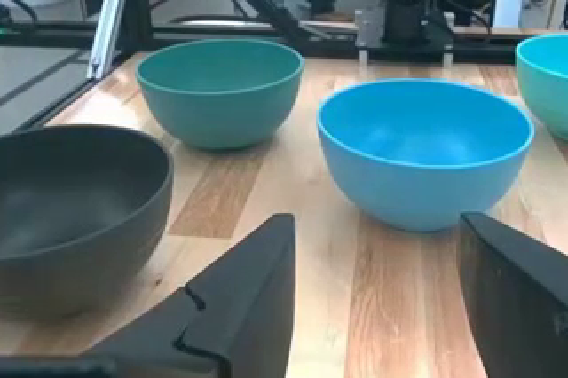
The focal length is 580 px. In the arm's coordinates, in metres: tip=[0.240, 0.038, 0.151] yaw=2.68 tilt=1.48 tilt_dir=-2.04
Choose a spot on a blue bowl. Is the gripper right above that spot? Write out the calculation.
Blue bowl: pixel (428, 139)
Spot straight below the gripper: below the image
Gap right in the image ≈ 0.085 m
Gap up in the image ≈ 0.338 m
Image right, in the arm's axes = (cos(yaw), sin(yaw)) = (cos(2.68), sin(2.68)) = (-0.895, 0.445)
Image up, in the arm's axes = (-sin(yaw), cos(yaw)) = (-0.445, -0.895)
Move = gap right × image right + gap up × image up = 0.085 × (-0.895, 0.445) + 0.338 × (-0.445, -0.895) = (-0.226, -0.265) m
Target = tip + move = (0.240, 0.038) + (-0.226, -0.265) = (0.014, -0.227) m
Distance to move = √((-0.226)² + (-0.265)²) = 0.348 m
Lined up (within 0.02 m)? 0.348 ≥ 0.02, so no
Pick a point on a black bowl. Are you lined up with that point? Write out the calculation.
Black bowl: pixel (25, 226)
Spot straight below the gripper: below the image
Gap right in the image ≈ -0.192 m
Gap up in the image ≈ 0.214 m
Image right, in the arm's axes = (cos(yaw), sin(yaw)) = (cos(2.68), sin(2.68)) = (-0.895, 0.445)
Image up, in the arm's axes = (-sin(yaw), cos(yaw)) = (-0.445, -0.895)
Move = gap right × image right + gap up × image up = -0.192 × (-0.895, 0.445) + 0.214 × (-0.445, -0.895) = (0.077, -0.277) m
Target = tip + move = (0.240, 0.038) + (0.077, -0.277) = (0.317, -0.239) m
Distance to move = √(0.077² + (-0.277)²) = 0.288 m
Lined up (within 0.02 m)? 0.288 ≥ 0.02, so no
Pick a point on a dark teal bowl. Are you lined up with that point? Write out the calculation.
Dark teal bowl: pixel (231, 98)
Spot straight below the gripper: below the image
Gap right in the image ≈ -0.076 m
Gap up in the image ≈ 0.333 m
Image right, in the arm's axes = (cos(yaw), sin(yaw)) = (cos(2.68), sin(2.68)) = (-0.895, 0.445)
Image up, in the arm's axes = (-sin(yaw), cos(yaw)) = (-0.445, -0.895)
Move = gap right × image right + gap up × image up = -0.076 × (-0.895, 0.445) + 0.333 × (-0.445, -0.895) = (-0.080, -0.332) m
Target = tip + move = (0.240, 0.038) + (-0.080, -0.332) = (0.160, -0.294) m
Distance to move = √((-0.080)² + (-0.332)²) = 0.342 m
Lined up (within 0.02 m)? 0.342 ≥ 0.02, so no
